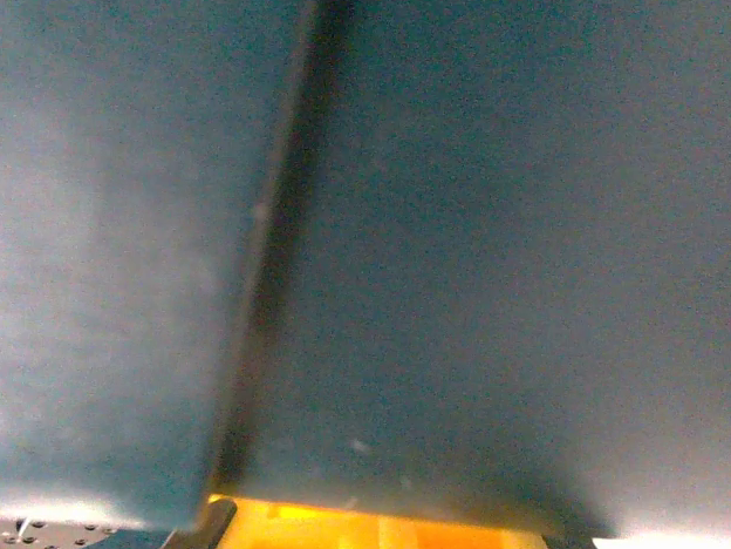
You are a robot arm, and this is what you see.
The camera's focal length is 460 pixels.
<question>Roughly how far is the point at [520, 486] from the point at [294, 536] in the actual scene, in centimetres? Roughly is fine. Number only.</question>
<answer>3</answer>
<question>Need depth of the point at [417, 531] from the camera. (Unit: centimetres) Roughly is fine. Number only.</question>
<answer>6</answer>
<question>Depth estimate for the point at [520, 486], please. (Unit: centimetres) Roughly is fine. Number only.</question>
<answer>5</answer>
<question>Would the point at [68, 539] be farther from the viewpoint than the point at [567, 535]? Write 1 for yes and 0 for no.</question>
<answer>1</answer>
<question>What's the camera depth reading for the point at [416, 526], in centimetres? Roughly is fine. Number only.</question>
<answer>6</answer>
<question>what is distance of the point at [237, 535] to the camera
(Unit: centimetres) Roughly is fine. Number only.</question>
<answer>6</answer>
